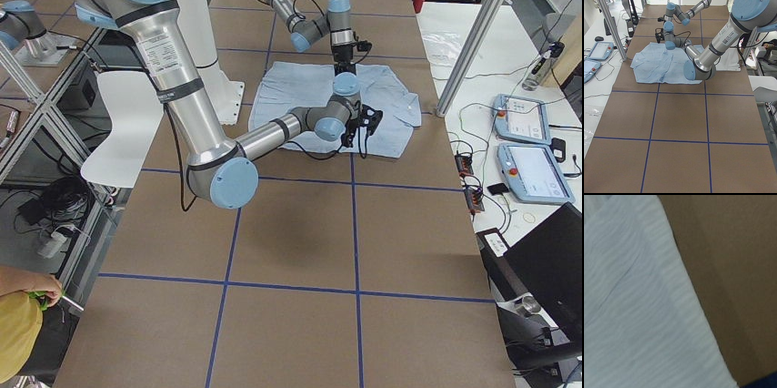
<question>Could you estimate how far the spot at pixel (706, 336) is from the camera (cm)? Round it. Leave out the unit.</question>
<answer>22</answer>
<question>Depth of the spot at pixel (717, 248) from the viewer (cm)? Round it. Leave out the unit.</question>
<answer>23</answer>
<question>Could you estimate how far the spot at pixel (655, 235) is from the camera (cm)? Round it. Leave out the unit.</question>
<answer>23</answer>
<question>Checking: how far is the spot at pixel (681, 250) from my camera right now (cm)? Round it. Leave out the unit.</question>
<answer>24</answer>
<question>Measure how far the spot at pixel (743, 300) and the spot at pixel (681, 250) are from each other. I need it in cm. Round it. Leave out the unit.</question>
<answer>5</answer>
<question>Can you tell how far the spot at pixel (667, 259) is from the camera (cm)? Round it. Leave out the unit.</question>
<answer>23</answer>
